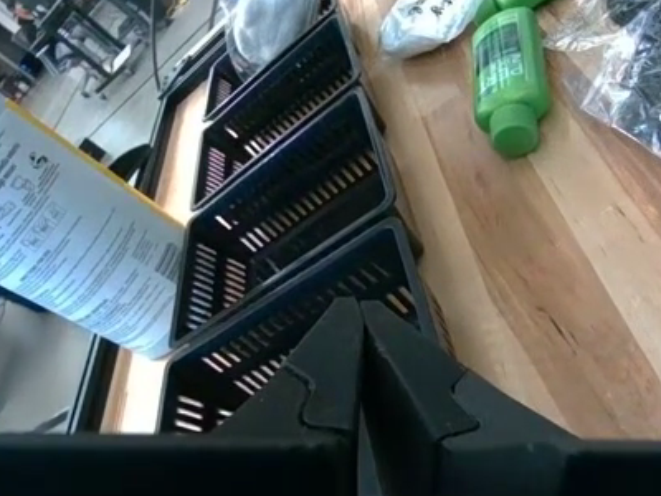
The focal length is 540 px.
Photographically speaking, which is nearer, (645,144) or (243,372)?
(645,144)

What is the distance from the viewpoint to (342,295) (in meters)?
0.261

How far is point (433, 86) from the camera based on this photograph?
363 mm

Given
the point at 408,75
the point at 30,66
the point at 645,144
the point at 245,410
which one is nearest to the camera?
the point at 245,410

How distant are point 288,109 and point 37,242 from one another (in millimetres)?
229

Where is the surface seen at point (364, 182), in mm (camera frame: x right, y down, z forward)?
(22, -43, 355)

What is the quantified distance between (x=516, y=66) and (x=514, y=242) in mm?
97

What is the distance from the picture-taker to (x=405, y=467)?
0.240ft

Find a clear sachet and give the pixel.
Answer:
(268, 14)

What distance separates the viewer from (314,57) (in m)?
0.428

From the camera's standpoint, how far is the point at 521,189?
264 mm

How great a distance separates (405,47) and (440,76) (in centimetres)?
3.9

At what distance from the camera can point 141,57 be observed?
17.452ft

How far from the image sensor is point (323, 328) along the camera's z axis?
0.292 feet

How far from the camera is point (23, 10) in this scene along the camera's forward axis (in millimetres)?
4775

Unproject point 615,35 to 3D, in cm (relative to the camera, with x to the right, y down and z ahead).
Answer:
(14.6, -10.9, 27.5)

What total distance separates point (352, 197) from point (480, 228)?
10.7 centimetres

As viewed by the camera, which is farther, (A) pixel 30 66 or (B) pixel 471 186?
(A) pixel 30 66
